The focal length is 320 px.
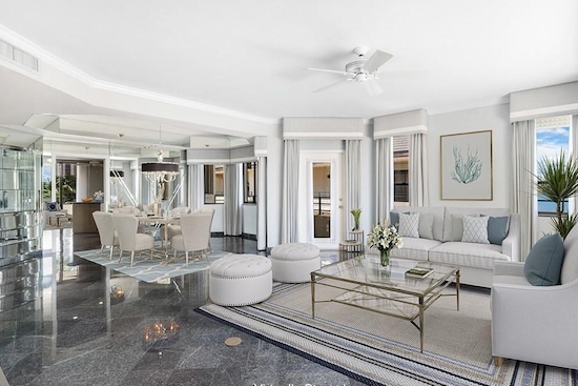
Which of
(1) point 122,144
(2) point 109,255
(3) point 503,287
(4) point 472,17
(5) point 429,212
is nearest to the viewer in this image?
(3) point 503,287

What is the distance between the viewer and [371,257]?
398 cm

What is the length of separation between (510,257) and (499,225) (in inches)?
22.7

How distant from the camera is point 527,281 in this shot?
2.62 meters

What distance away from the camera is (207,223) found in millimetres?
5380

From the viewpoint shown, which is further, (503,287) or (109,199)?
(109,199)

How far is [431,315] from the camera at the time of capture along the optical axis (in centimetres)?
314

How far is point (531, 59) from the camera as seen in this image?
348cm

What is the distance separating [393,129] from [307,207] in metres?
2.28

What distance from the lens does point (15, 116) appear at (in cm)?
457

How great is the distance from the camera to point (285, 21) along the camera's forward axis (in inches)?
107

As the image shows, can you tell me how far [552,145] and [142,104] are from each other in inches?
233

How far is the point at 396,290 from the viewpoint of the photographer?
2.61 meters

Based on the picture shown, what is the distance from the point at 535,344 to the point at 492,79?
3367 mm

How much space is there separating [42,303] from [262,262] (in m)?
2.47

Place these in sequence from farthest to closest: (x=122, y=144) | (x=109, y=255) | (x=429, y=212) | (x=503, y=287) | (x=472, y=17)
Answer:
(x=122, y=144), (x=109, y=255), (x=429, y=212), (x=472, y=17), (x=503, y=287)

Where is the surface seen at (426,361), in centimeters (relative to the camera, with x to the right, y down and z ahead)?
(101, 123, 233)

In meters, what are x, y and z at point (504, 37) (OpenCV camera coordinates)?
(2.05, -1.47, 2.97)

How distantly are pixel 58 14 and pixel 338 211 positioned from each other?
5.21 metres

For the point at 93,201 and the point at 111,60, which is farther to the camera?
the point at 93,201

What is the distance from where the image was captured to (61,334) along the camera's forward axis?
9.42 feet

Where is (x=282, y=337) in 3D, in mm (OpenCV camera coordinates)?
(-54, 1218, 2738)

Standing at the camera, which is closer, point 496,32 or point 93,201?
point 496,32
